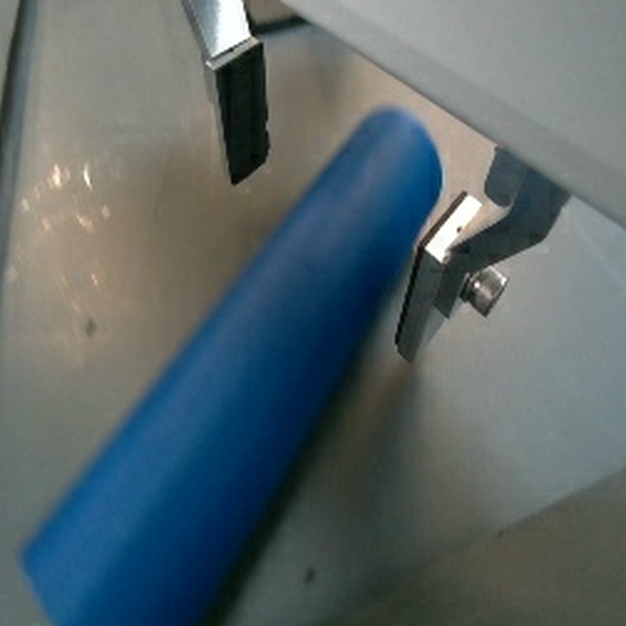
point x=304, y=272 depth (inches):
4
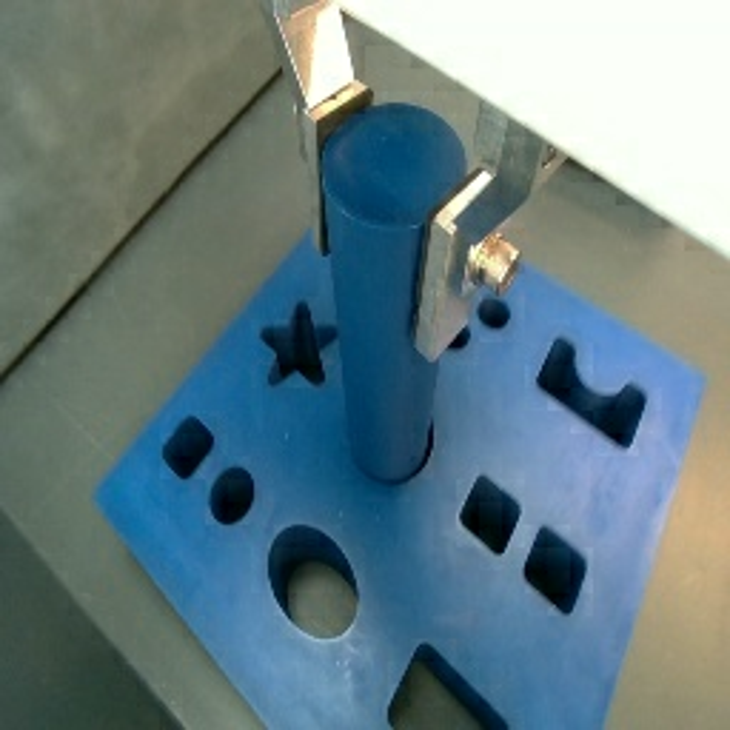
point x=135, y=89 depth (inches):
15
